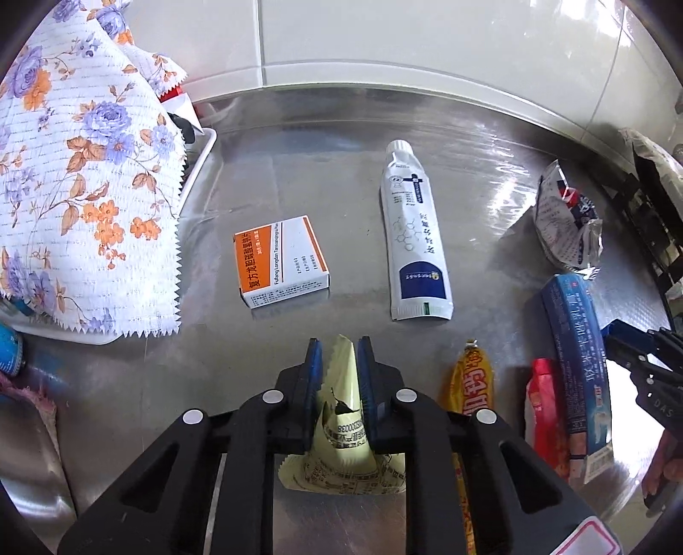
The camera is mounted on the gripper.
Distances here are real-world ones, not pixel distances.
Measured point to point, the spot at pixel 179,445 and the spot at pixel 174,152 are 7.6 inches apart.
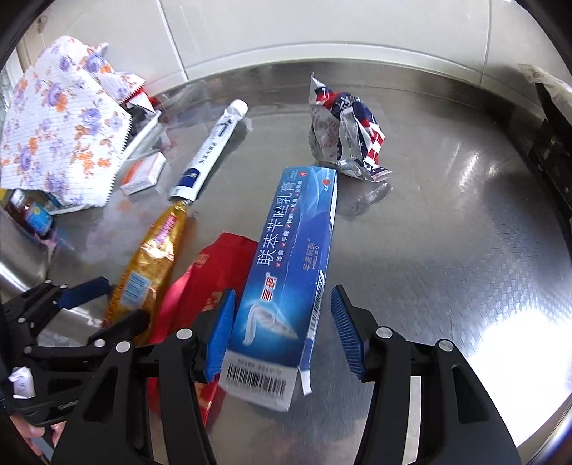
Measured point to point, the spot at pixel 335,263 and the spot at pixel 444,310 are 3.4 inches apart.
